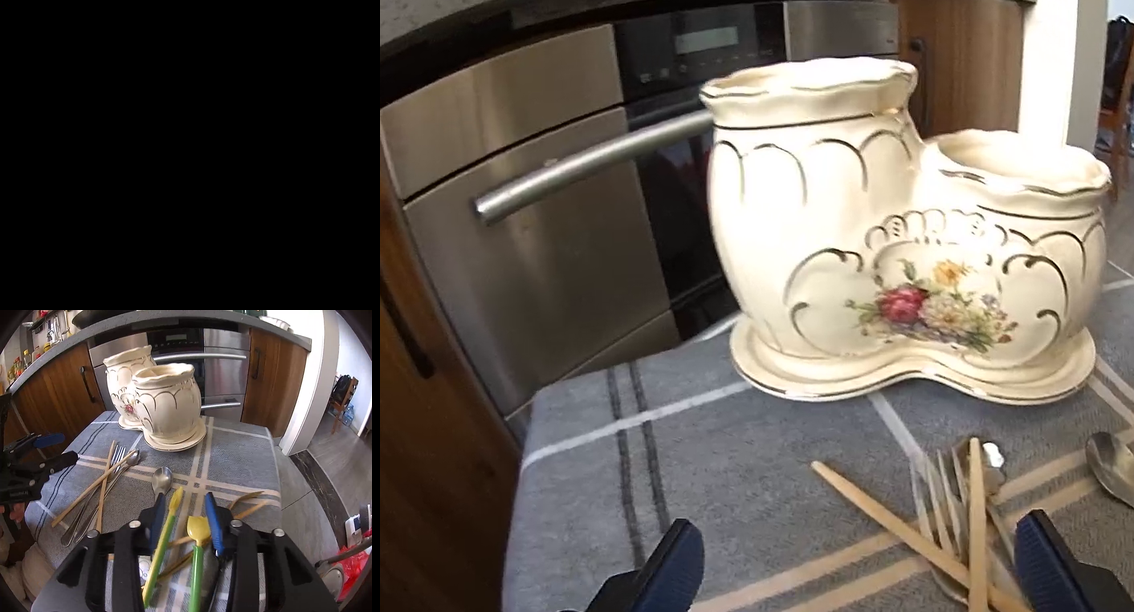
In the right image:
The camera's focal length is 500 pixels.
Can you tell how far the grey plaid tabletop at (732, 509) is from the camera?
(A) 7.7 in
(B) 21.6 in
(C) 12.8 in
(A) 7.7 in
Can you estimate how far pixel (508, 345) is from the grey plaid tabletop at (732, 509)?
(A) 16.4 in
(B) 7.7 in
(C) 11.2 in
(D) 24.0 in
(C) 11.2 in
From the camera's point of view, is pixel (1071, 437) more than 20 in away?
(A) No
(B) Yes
(A) No
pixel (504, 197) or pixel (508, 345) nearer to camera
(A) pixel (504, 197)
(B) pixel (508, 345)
(A) pixel (504, 197)
